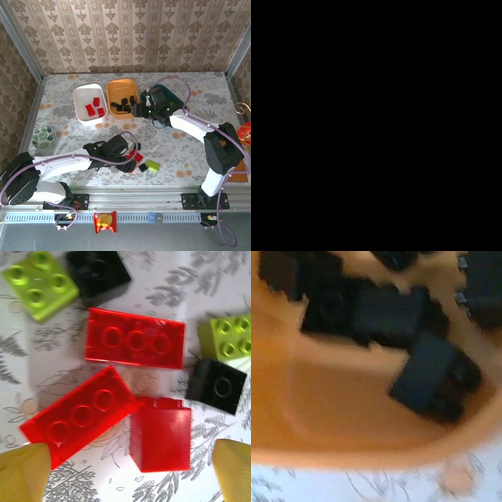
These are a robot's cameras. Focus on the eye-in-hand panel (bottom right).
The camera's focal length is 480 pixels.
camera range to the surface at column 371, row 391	24.1 cm
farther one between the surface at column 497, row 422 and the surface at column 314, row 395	The surface at column 314, row 395
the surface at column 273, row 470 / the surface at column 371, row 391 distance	7.1 cm
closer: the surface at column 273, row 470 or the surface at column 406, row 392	The surface at column 406, row 392
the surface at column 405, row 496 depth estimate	22.2 cm
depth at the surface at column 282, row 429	24.8 cm
